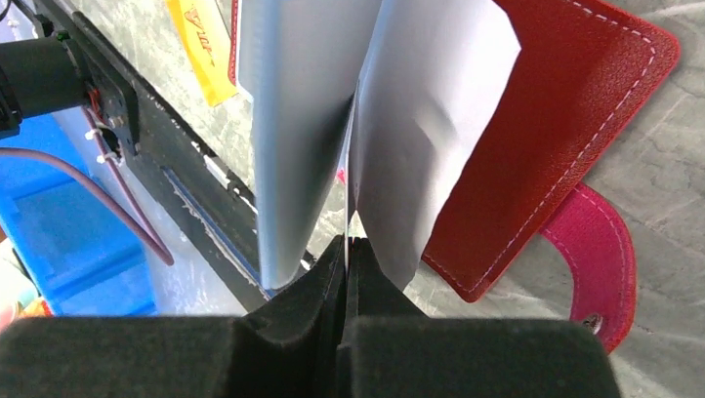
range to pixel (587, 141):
0.10 meters.
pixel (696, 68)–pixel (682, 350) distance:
0.07 meters.
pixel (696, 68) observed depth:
0.08 meters.
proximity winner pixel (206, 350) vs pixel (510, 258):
Pixel (206, 350).
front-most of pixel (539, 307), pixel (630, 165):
Pixel (630, 165).
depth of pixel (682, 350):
0.11 meters.
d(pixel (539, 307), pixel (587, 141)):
0.06 meters.
